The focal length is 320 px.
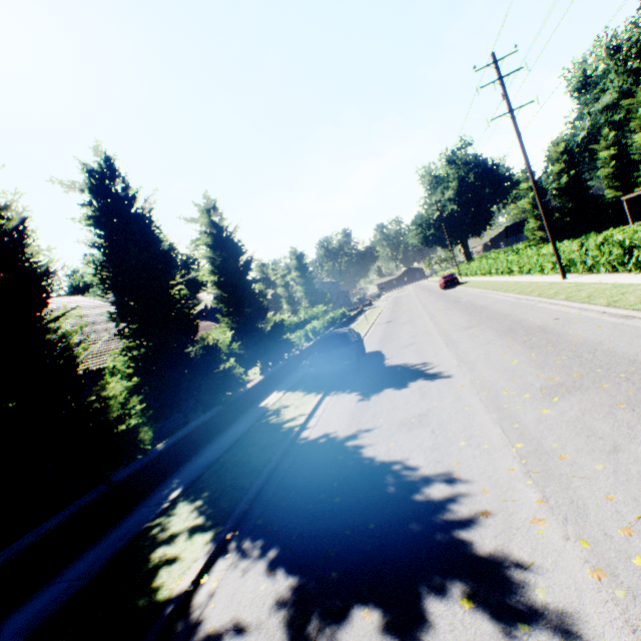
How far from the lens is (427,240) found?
2687 inches

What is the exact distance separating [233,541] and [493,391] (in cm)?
565

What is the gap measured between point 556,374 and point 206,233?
618 inches

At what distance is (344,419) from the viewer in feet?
27.0

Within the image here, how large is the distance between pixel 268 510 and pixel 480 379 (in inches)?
218

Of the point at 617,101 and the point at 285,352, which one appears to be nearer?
the point at 285,352

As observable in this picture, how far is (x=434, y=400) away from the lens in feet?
24.3

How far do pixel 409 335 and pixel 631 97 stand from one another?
6128 cm

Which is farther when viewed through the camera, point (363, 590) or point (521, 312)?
point (521, 312)

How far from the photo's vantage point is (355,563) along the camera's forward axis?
366 centimetres

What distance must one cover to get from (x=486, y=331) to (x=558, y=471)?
8829mm

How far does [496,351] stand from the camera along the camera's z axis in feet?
30.6

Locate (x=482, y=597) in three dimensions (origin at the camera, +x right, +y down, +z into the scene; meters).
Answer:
(1.42, 2.44, 2.82)

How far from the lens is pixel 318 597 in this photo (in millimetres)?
3391

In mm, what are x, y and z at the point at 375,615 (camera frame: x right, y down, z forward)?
(510, 2756, 2994)

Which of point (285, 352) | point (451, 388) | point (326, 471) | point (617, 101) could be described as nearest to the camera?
point (326, 471)

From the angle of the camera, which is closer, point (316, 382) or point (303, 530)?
point (303, 530)

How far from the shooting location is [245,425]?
1040 cm

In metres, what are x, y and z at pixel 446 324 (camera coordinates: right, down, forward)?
(6.37, 0.18, 16.25)

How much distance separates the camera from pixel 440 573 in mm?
3178

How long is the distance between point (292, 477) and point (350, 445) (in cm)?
131

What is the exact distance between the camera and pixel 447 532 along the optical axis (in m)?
3.63

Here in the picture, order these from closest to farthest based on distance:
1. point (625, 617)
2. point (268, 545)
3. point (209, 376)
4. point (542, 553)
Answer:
1. point (625, 617)
2. point (542, 553)
3. point (268, 545)
4. point (209, 376)
